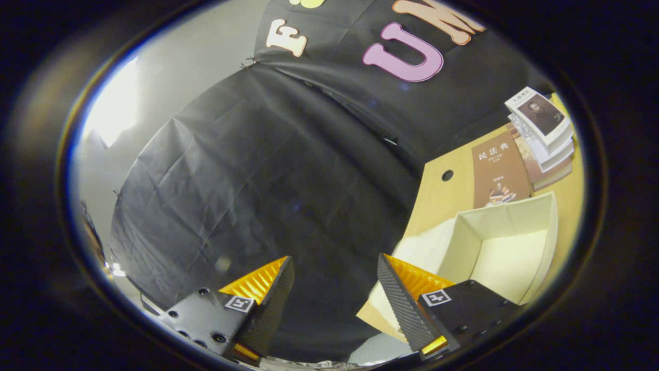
Along the camera's viewing axis, the surface at (386, 101) is 29.7 inches out.
Along the camera's viewing axis, the surface at (470, 219) is 9.1 inches out.
Along the camera's viewing axis, the surface at (380, 150) is 34.2 inches out.
